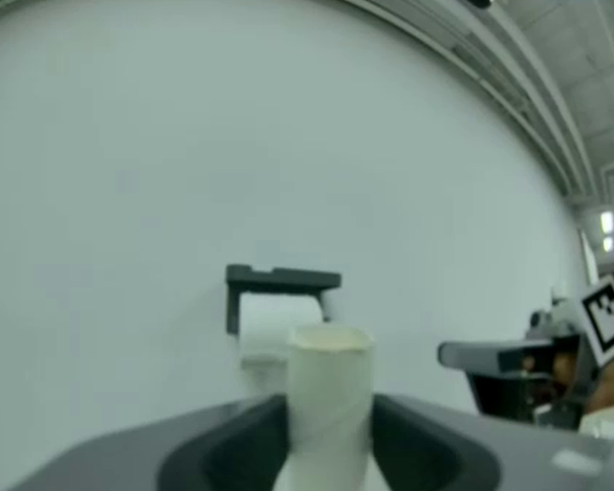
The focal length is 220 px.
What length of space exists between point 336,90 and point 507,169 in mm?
1138

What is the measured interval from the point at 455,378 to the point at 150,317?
718 mm

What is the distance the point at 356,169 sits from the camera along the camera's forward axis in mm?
537

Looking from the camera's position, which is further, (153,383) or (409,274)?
(409,274)

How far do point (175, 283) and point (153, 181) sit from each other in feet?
0.645

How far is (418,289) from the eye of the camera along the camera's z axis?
0.490 m

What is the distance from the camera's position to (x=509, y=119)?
4.814 feet

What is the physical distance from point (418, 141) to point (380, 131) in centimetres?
17.0

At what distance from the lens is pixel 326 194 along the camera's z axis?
481 millimetres

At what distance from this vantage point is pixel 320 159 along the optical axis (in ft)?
1.662

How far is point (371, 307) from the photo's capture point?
432 mm

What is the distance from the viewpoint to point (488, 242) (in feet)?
2.225

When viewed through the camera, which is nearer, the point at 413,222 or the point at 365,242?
the point at 365,242

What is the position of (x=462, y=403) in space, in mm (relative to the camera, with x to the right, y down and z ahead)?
(442, 438, 435)

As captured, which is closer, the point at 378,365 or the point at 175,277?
the point at 175,277

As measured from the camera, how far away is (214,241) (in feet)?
1.240

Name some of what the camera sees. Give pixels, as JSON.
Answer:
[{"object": "tube", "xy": [327, 418]}]

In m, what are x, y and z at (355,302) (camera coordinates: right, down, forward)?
(0.097, 0.114, 0.424)
